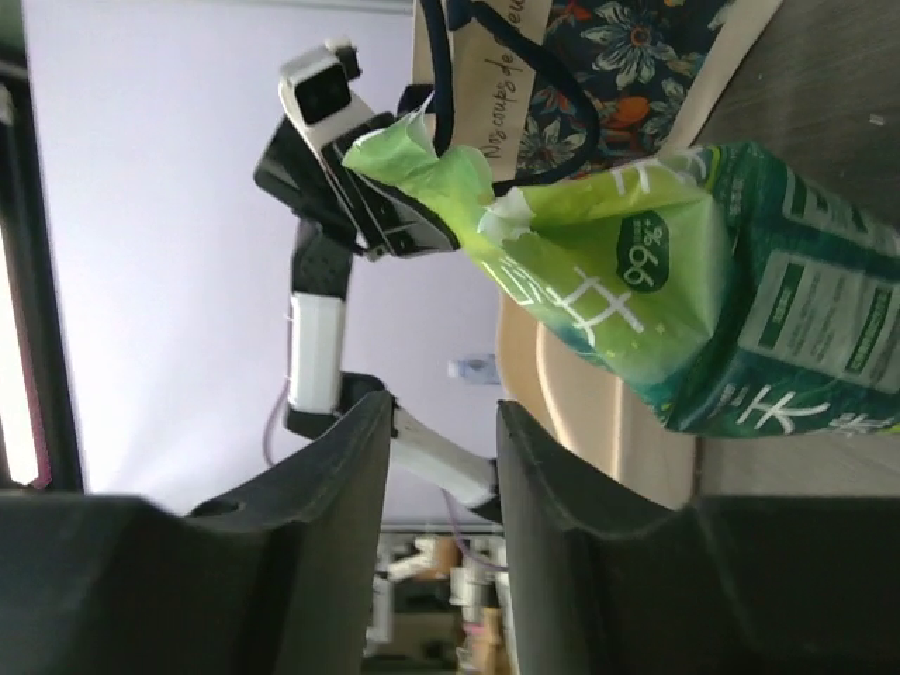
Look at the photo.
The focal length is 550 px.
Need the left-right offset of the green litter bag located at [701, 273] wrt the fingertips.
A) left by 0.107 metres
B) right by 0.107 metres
B)

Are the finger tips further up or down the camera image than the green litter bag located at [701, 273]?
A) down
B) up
A)

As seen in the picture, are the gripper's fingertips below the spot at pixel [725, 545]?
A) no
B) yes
A)

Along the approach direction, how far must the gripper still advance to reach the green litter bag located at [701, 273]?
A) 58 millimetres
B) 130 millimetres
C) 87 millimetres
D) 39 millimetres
C)

